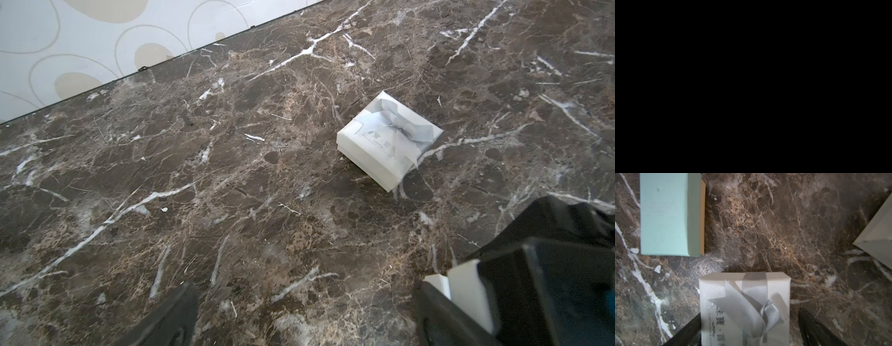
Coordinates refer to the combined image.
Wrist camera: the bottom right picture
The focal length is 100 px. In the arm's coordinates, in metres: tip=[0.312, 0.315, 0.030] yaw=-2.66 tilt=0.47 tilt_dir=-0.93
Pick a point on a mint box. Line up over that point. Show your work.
Mint box: pixel (664, 214)
Where the gripper would land: (753, 314)
Offset right in the image ~ -0.079 m
Offset up in the image ~ 0.088 m
Image right, in the arm's axes = (cos(yaw), sin(yaw)) = (cos(-2.66), sin(-2.66)) = (-0.886, -0.463)
Image up, in the arm's axes = (-sin(yaw), cos(yaw)) = (0.463, -0.886)
Move = offset right * image right + offset up * image up = -0.079 * (-0.886, -0.463) + 0.088 * (0.463, -0.886) = (0.111, -0.041) m
Goal = tip + move = (0.312, 0.315) + (0.111, -0.041) = (0.423, 0.274) m
Distance to move = sqrt(0.111**2 + (-0.041)**2) = 0.118 m
Lined up to begin with (within 0.02 m)? 0.118 >= 0.02, so no
